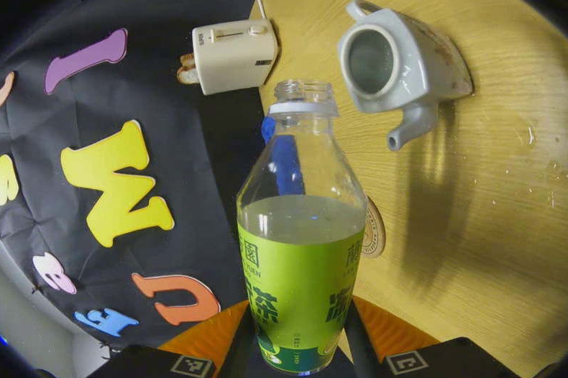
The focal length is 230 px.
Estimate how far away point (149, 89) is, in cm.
41.5
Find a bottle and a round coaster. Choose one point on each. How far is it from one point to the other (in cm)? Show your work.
Bottle: at (300, 201), depth ≈ 8.5 cm
Round coaster: at (374, 230), depth ≈ 26.7 cm
Offset in the image plane ≈ 9.9 cm
Depth offset = 26.7 − 8.5 = 18.2 cm
Straight-line distance = √(offset in the image plane² + depth offset²) = √(9.9² + 18.2²) = 20.7 cm
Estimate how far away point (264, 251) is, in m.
0.088
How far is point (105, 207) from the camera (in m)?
0.475
